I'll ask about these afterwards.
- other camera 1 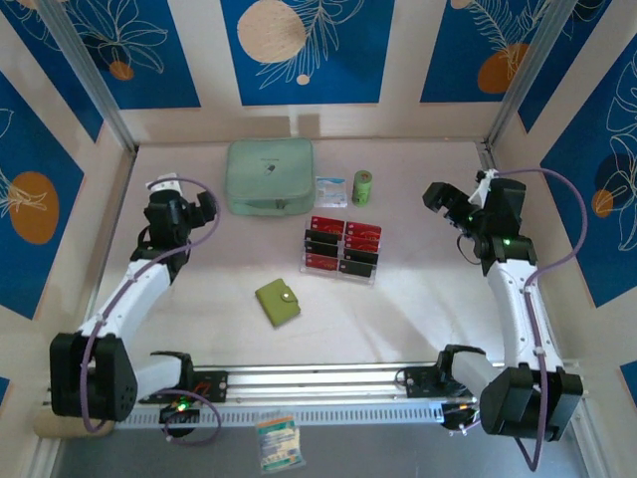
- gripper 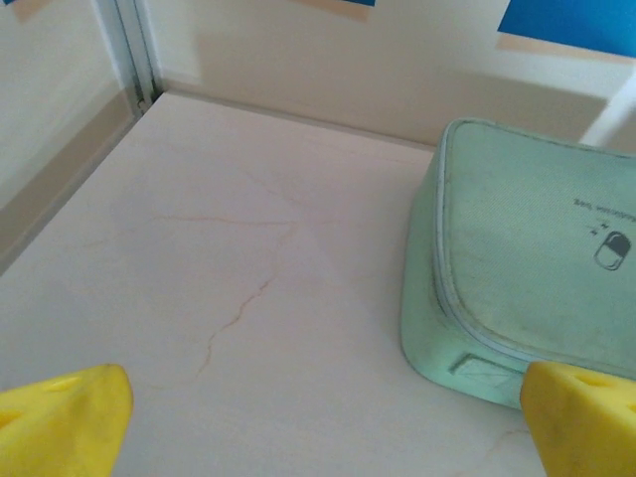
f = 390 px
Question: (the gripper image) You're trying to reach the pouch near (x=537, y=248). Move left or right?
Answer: Right

